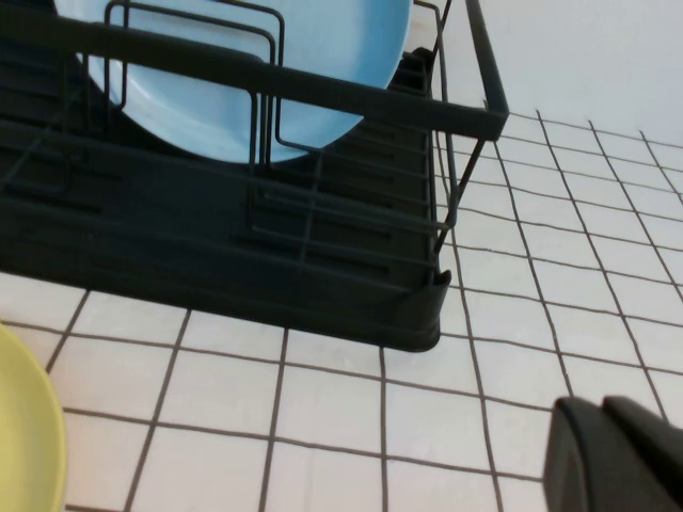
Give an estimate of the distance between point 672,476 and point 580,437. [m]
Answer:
approximately 0.013 m
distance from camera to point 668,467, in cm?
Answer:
approximately 9.0 cm
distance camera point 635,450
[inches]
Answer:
approximately 3.7 in
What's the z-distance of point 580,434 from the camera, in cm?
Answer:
approximately 9.8 cm
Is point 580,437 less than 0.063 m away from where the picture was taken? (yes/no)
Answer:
no
